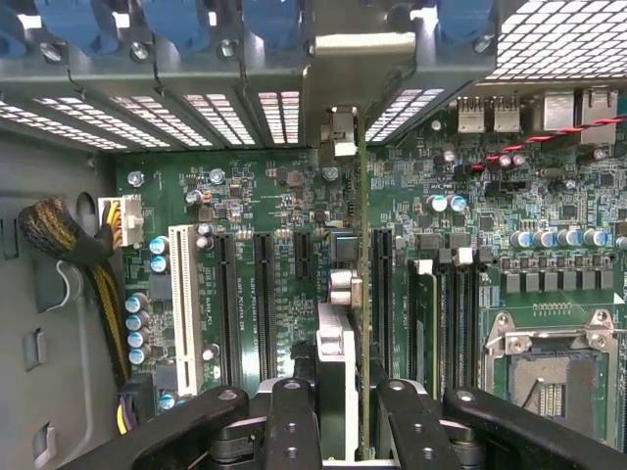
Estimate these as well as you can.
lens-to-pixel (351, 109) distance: 130mm
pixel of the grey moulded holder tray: grey moulded holder tray not found
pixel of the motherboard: (245, 196)
